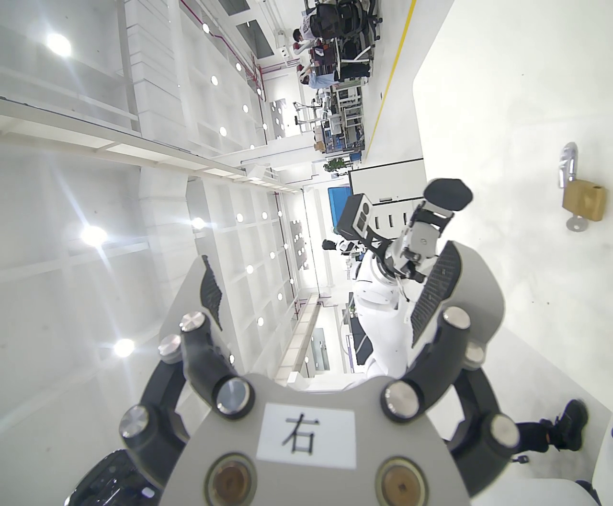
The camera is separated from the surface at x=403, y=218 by 2.59 m.
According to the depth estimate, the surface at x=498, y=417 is 0.06 m from the camera.
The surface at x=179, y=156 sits 3.51 m from the camera.
